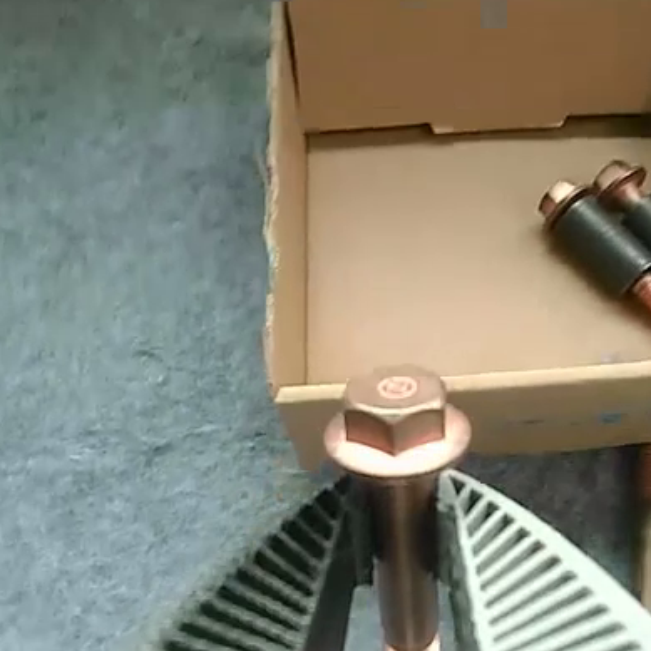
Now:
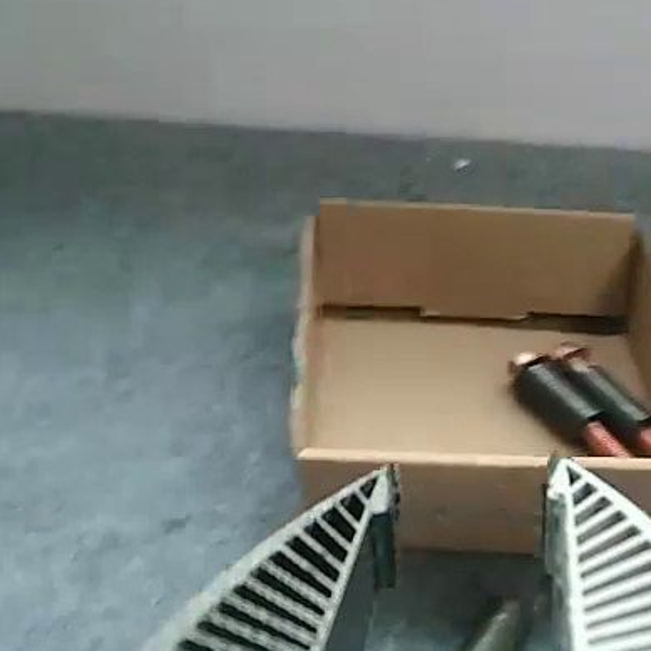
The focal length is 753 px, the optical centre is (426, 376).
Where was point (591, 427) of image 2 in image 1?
[645, 282]
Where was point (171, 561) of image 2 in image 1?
[159, 499]
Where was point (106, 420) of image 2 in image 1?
[56, 325]
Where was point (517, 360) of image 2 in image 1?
[555, 194]
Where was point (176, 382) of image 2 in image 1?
[133, 264]
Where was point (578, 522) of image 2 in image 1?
on the gripper
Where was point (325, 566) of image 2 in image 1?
on the gripper
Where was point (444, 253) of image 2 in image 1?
[449, 51]
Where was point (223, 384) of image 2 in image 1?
[190, 260]
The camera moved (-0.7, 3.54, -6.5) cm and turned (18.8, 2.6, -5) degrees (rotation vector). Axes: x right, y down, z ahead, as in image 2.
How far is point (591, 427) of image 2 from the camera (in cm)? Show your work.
In image 1: (645, 282)
Lens distortion: small
Corrected for the turn = (645, 282) rotated by (-18.8, -2.6, 5) degrees = (608, 549)
Shift in y = 549 - 427 = 122 px
Pixels from centre = 549 - 376 = 173 px
Depth = (focal length * move down - pixels from centre * move ahead) / shift = (753 * 3.54 - 173 * (-6.5)) / 122 = (2665.62 - (-1124.5)) / 122 = 3790.12 / 122 = 31.1 cm
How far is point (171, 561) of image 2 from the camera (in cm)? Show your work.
In image 1: (159, 499)
Lens distortion: small
Corrected for the turn = (159, 499) rotated by (-18.8, -2.6, 5) degrees = (64, 752)
Shift in y = 752 - 561 = 191 px
Pixels from centre = 752 - 376 = 376 px
Depth = (focal length * move down - pixels from centre * move ahead) / shift = (753 * 3.54 - 376 * (-6.5)) / 191 = (2665.62 - (-2444)) / 191 = 5109.62 / 191 = 26.8 cm
